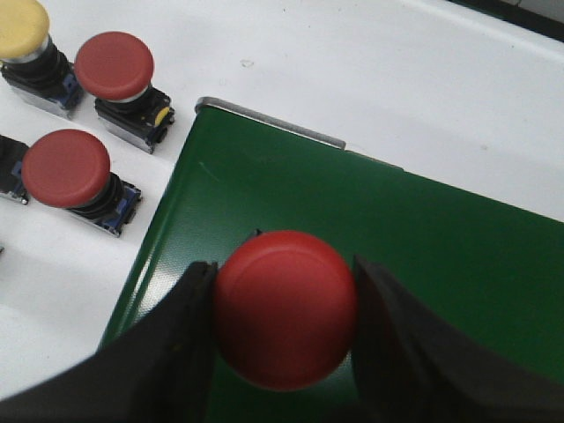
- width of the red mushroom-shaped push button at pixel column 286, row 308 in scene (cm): 3.7
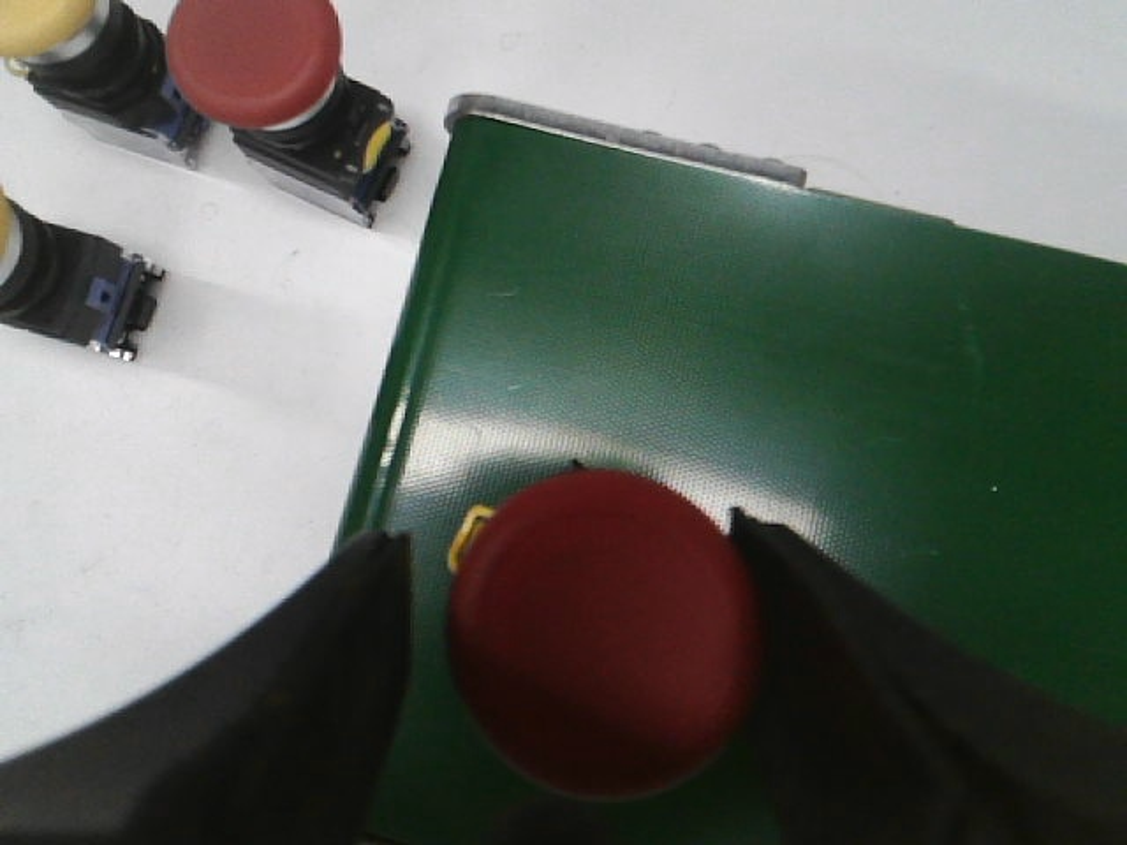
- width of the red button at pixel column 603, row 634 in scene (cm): 3.9
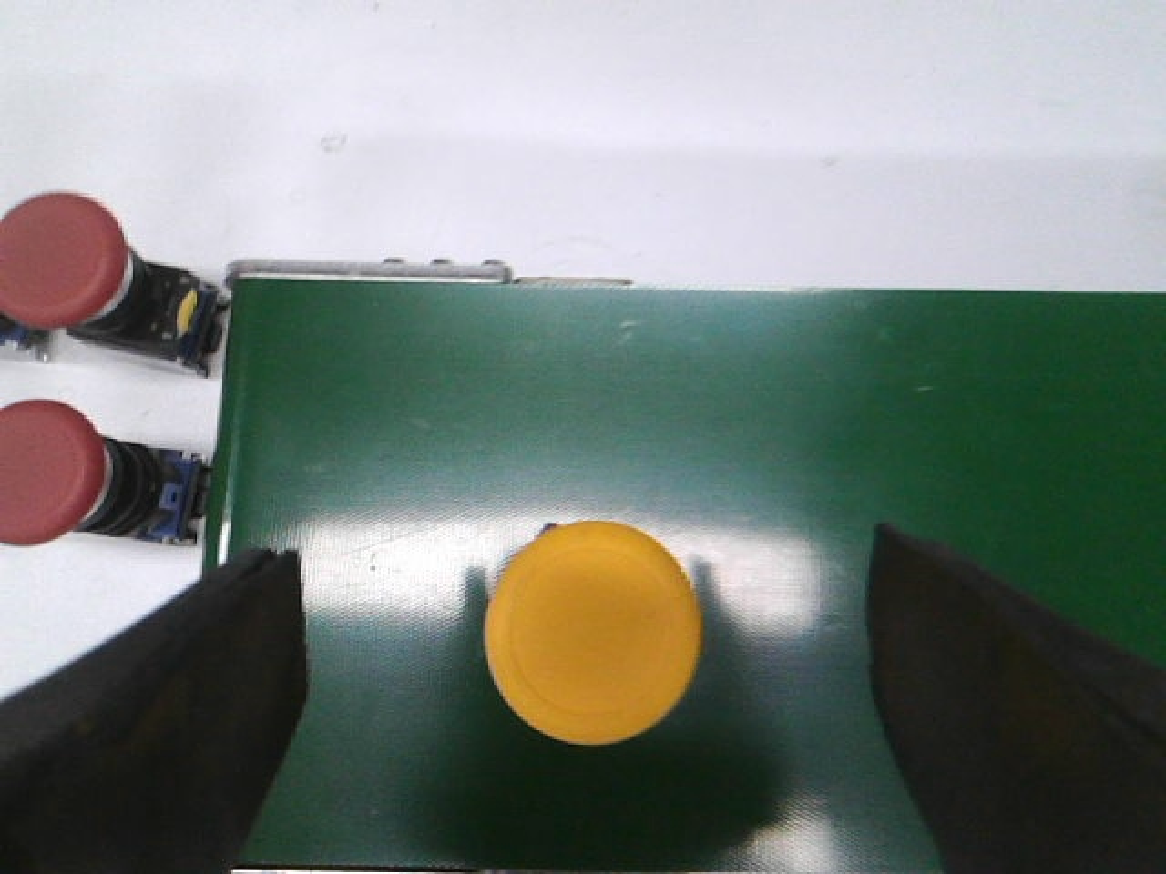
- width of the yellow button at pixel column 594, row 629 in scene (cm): 3.7
